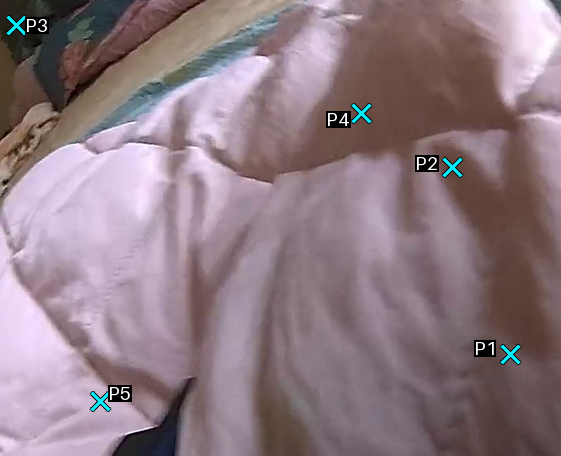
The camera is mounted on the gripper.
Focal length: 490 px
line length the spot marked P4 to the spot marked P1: 6.4 cm
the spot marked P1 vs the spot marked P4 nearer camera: The spot marked P1
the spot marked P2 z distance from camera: 7.5 cm
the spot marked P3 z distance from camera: 192.3 cm
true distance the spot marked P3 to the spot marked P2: 245.3 cm
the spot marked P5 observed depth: 11.4 cm
